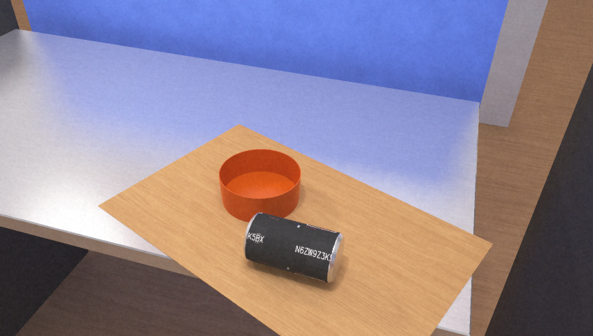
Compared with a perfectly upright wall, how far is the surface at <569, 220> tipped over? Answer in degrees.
0
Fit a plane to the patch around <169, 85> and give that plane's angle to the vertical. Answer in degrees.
90
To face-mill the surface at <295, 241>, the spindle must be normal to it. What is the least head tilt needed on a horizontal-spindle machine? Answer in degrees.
58
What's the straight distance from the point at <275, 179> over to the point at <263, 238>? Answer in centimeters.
19
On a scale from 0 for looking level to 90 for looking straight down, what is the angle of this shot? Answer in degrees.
37
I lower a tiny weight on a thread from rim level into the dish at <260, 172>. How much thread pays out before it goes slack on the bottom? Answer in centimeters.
4
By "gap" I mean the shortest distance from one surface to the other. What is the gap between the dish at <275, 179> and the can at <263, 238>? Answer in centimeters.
3
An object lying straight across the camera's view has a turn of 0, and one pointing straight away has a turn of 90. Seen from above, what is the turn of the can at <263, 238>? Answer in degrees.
19
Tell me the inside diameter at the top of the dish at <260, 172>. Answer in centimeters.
12
